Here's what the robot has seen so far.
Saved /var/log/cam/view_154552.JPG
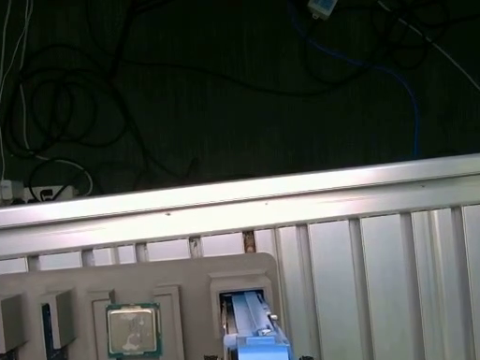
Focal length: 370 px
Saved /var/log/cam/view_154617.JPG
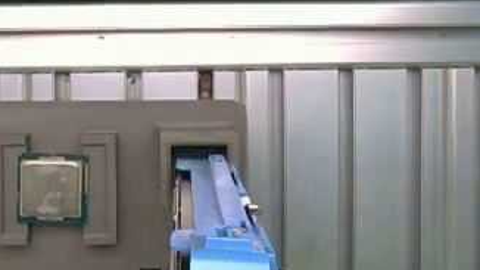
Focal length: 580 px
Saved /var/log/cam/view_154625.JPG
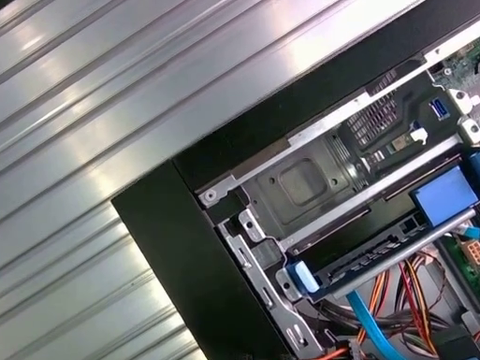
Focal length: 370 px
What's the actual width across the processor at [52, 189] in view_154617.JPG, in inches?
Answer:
1.4 inches
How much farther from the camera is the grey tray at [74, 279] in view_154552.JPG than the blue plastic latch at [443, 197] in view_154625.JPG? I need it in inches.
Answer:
3.0 inches
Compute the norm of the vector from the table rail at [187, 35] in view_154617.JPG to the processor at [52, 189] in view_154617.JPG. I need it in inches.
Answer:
4.4 inches
